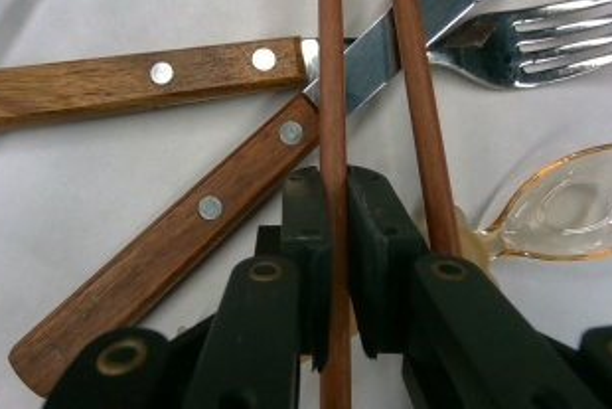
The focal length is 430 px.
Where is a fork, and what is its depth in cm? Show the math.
Pixel: (494, 50)
Endpoints: (561, 3), (576, 73)
Apparent size = sqrt((576 - 561)^2 + (73 - 3)^2) = 72 px
True size: about 2.1 cm
Distance = focal length * true size / apparent size = 430 * 2.1 / 72 = 12.5 cm
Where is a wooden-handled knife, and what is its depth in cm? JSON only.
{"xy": [164, 253], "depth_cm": 10.5}
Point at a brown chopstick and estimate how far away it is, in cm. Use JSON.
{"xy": [443, 230], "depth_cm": 8.7}
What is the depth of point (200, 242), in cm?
10.6
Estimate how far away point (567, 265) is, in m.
0.120
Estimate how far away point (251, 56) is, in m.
0.113
